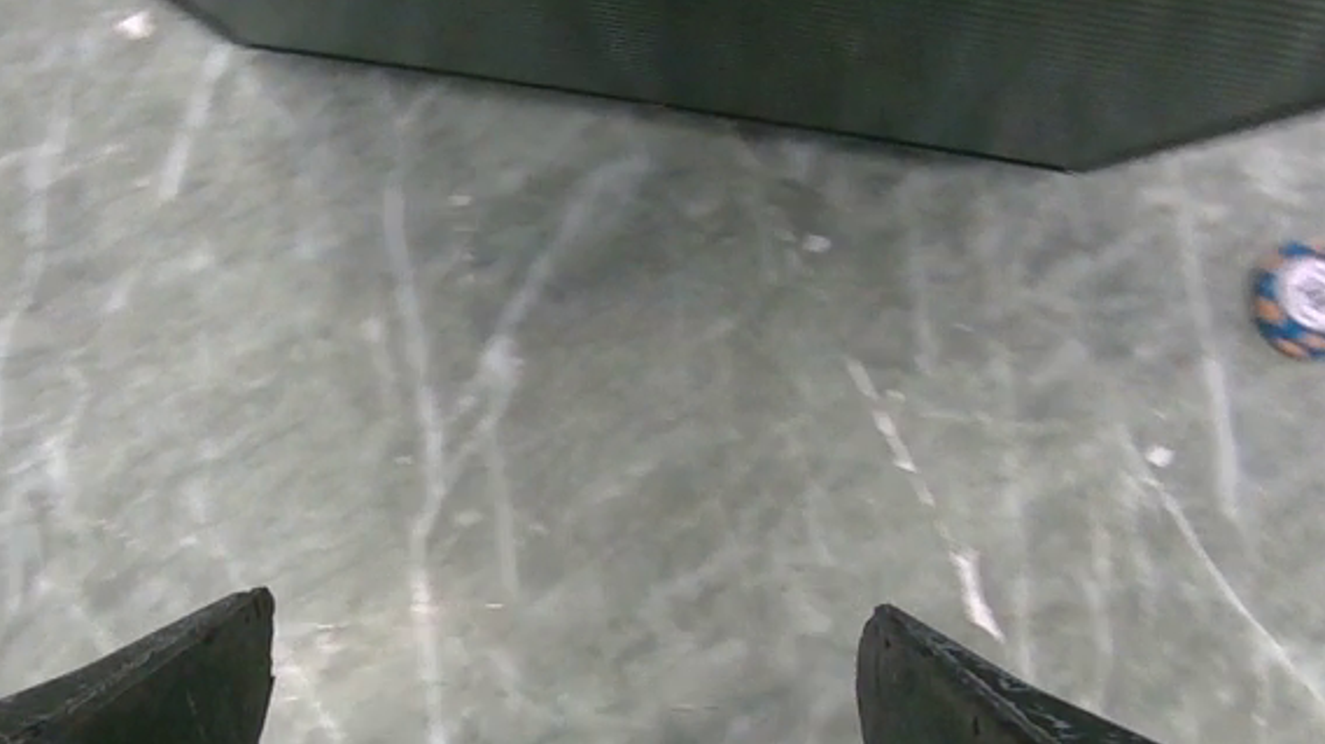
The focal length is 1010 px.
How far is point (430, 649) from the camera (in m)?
0.330
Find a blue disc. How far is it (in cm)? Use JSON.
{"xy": [1309, 283], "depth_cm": 35.9}
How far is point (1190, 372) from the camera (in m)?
0.360
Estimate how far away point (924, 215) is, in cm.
36.5
